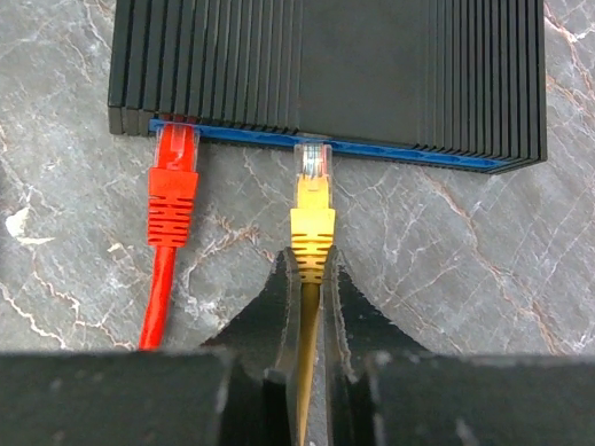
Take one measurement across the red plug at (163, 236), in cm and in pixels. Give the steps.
Physical span ≈ 1.1 cm
Opposite edges: (147, 236), (187, 238)
Span in pixels = sqrt((187 - 147)^2 + (238 - 236)^2) = 40 px
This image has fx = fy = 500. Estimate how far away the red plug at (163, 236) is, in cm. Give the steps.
Depth = focal length * physical span / span in pixels = 500 * 1.1 / 40 = 13.8 cm
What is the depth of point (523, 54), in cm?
16.9
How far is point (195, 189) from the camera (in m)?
0.154
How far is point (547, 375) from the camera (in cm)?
3.3
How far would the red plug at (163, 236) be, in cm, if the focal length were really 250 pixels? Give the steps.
Depth = focal length * physical span / span in pixels = 250 * 1.1 / 40 = 6.9 cm
